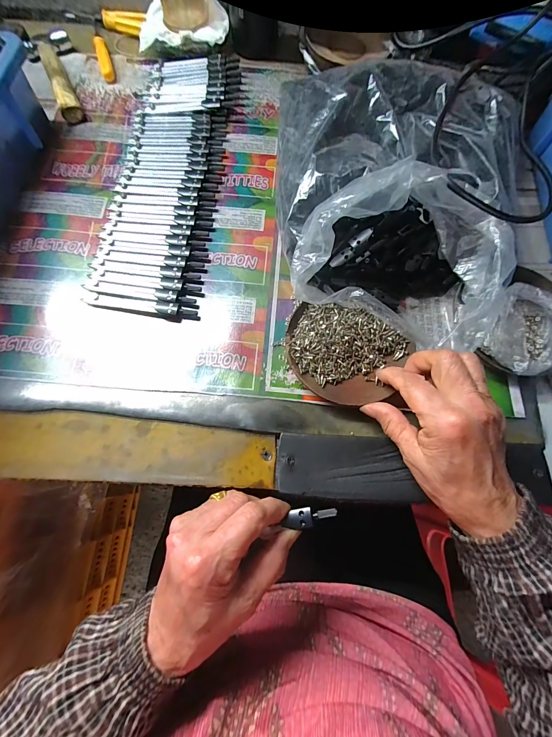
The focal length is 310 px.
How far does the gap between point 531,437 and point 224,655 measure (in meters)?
0.34

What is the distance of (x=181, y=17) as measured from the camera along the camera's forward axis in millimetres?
394

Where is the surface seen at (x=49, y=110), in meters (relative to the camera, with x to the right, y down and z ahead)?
(-0.276, -0.315, 0.376)

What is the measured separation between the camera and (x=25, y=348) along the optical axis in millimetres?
290

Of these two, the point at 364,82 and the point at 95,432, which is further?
the point at 364,82

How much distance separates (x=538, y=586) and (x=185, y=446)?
261 mm

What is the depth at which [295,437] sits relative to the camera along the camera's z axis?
26.2 centimetres

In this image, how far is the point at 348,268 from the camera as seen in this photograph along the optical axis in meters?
0.29

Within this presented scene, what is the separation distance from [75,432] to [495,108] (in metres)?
0.51

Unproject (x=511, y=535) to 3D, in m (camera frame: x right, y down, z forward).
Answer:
(0.151, 0.107, 0.198)

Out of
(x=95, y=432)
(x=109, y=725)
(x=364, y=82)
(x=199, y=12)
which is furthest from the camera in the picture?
(x=199, y=12)

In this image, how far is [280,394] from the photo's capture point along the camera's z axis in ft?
0.93

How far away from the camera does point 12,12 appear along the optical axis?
43.5 cm

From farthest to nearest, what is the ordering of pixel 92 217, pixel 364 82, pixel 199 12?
pixel 199 12
pixel 92 217
pixel 364 82

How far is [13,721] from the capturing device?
203mm

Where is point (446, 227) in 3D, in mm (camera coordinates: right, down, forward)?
(163, -134, 293)

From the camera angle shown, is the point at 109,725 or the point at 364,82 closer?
the point at 109,725

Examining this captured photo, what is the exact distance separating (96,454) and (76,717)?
0.516 ft

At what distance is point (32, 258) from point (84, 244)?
0.05 m

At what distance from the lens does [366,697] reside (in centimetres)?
23.0

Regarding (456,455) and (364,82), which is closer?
(456,455)

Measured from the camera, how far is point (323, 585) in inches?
13.79

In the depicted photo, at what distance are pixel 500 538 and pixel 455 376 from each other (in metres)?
0.11
